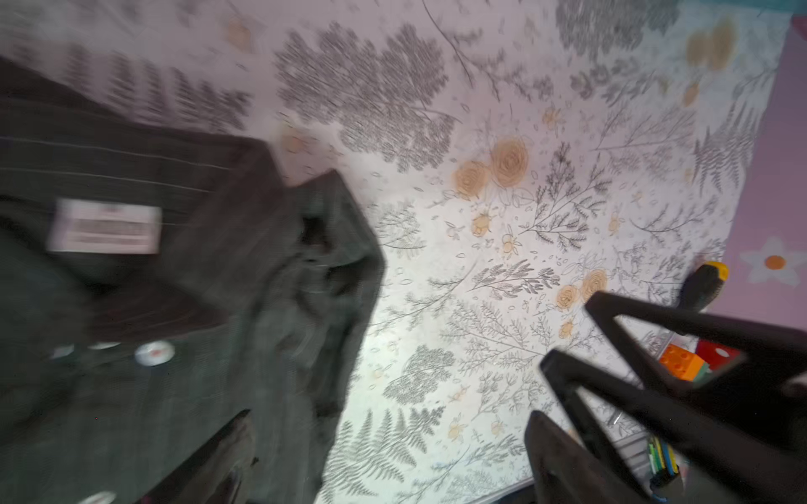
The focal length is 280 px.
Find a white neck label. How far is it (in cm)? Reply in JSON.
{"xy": [105, 226], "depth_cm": 12.9}
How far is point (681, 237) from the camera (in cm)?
34.2
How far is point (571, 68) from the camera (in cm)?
23.7
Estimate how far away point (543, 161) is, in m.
0.251
